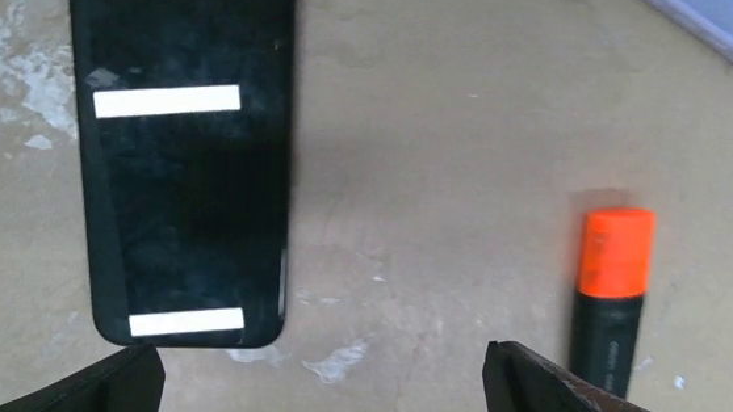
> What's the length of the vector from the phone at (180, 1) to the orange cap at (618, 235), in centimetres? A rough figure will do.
17 cm.
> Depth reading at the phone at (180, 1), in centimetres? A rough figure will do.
18 cm.
